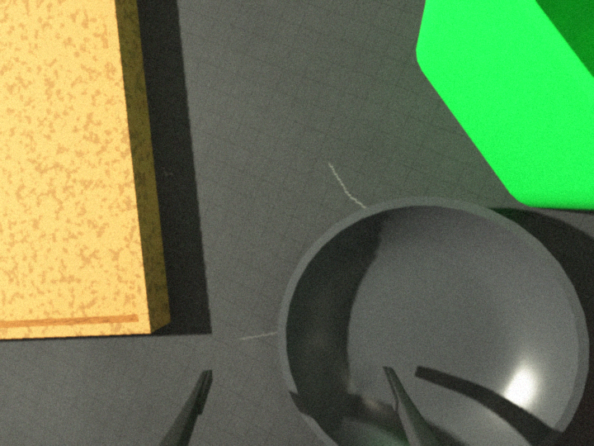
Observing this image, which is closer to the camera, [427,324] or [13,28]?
[427,324]

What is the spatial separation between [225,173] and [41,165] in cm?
8.6

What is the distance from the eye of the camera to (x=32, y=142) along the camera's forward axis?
0.19 m

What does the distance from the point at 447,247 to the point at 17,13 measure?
8.15 inches

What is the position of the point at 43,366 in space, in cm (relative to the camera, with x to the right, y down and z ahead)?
(-11.8, 6.7, 19.5)

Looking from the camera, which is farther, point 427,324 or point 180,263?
point 180,263

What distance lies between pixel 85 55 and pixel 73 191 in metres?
0.06

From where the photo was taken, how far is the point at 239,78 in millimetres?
169

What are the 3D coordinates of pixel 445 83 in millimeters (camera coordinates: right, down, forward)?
(49, -46, 138)

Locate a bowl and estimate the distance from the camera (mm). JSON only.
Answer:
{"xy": [436, 325], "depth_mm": 154}

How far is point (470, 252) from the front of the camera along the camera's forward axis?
0.484 ft

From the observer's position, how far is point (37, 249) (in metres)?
0.19

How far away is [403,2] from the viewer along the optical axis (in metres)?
0.15

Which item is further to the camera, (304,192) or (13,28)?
(13,28)

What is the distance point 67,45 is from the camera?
0.18 metres

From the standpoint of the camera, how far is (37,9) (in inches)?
7.22

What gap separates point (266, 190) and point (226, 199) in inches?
0.70

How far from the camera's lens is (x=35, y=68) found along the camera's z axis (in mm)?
185
